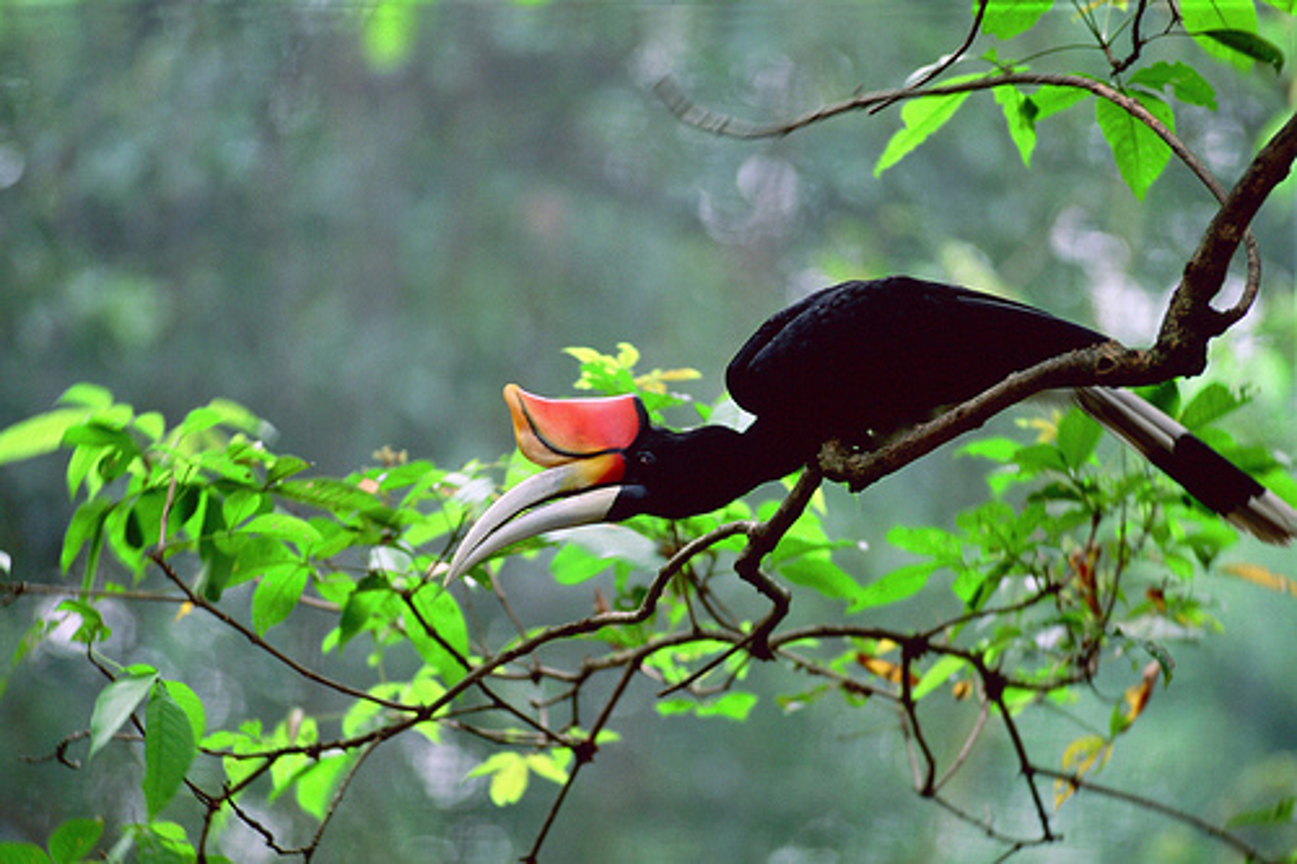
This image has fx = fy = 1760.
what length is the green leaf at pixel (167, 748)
13 cm
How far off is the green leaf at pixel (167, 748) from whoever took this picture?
180 cm
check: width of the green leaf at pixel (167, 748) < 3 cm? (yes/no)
no
